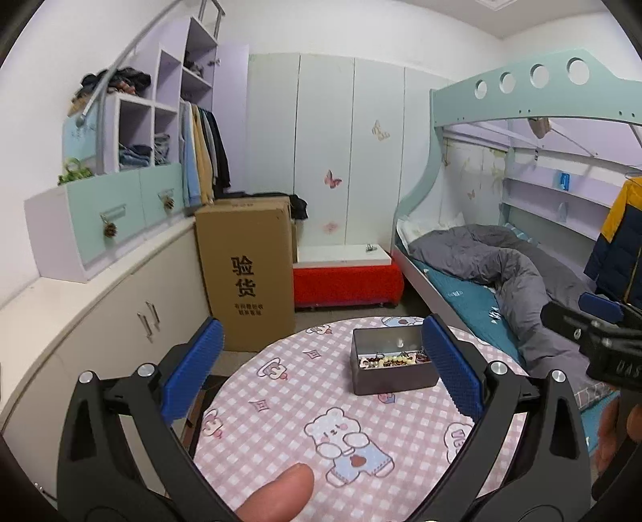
Question: Not the pixel distance, the real one: how far is the dark metal tin @ (395, 378) from point (458, 389)? Give it in cm. Roughly is fine. Just the number.
Answer: 30

Question: I'm trying to figure out if the grey quilt @ (502, 265) or point (439, 158) is closer to the camera. Which?
Answer: grey quilt @ (502, 265)

Question: Any idea how far the pink checked cloth @ (281, 402) is from the tall cardboard box @ (247, 273)? Give it in cm. Roughly is fine. Just the number.
Answer: 89

Question: What is the distance between the camera and the dark metal tin @ (395, 378)? Give it in cm. Roughly is fine. Just the number.
Answer: 32

Question: Depth reading at the tall cardboard box @ (247, 273)? Give it in cm. Roughly is fine. Just the number.
Answer: 115

Question: Point (336, 72) vs the pink checked cloth @ (281, 402), which is nearer the lens?
Answer: pink checked cloth @ (281, 402)

Question: what is distance of point (359, 143) to the camera
Give it in cm. Roughly is fine. Just the number.
Answer: 166

Question: What's the camera's distance to point (458, 389)? Give it in cm. Roughly is fine. Just the number.
Answer: 7

